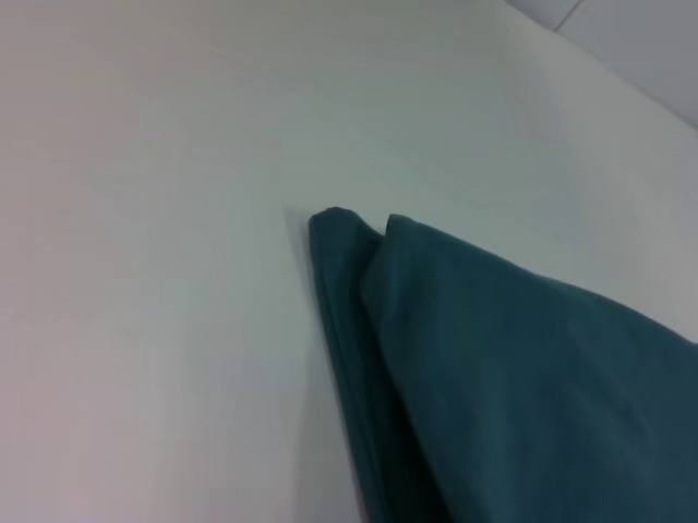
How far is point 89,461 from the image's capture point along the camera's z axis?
0.581 ft

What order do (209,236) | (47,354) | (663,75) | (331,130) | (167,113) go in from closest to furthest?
(47,354) → (209,236) → (167,113) → (331,130) → (663,75)

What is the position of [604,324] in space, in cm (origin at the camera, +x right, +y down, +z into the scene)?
(16.1, 3.6, 41.1)

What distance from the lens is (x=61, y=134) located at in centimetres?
25.5

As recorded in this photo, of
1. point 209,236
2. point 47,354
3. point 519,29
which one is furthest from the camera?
point 519,29

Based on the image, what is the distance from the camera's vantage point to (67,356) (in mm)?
194

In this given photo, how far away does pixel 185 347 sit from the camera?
0.723 ft

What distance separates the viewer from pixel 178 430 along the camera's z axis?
0.198 meters

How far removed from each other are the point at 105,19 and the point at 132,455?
23.3cm

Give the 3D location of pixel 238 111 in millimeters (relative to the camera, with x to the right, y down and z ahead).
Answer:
(-53, -79, 340)

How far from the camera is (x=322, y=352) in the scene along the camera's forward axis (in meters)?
0.255

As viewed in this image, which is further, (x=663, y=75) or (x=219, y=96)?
(x=663, y=75)

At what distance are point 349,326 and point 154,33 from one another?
0.192m

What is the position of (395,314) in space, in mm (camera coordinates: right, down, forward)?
(23, 21, 285)

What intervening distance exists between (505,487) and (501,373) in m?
0.070

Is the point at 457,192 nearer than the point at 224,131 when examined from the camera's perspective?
No

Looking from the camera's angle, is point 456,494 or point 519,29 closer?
point 456,494

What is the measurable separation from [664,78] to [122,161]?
1.049m

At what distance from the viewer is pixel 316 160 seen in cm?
35.2

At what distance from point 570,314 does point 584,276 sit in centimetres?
6.8

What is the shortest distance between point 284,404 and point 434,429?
2.40 inches

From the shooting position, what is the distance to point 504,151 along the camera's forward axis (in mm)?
530

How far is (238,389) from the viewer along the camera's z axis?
221 millimetres
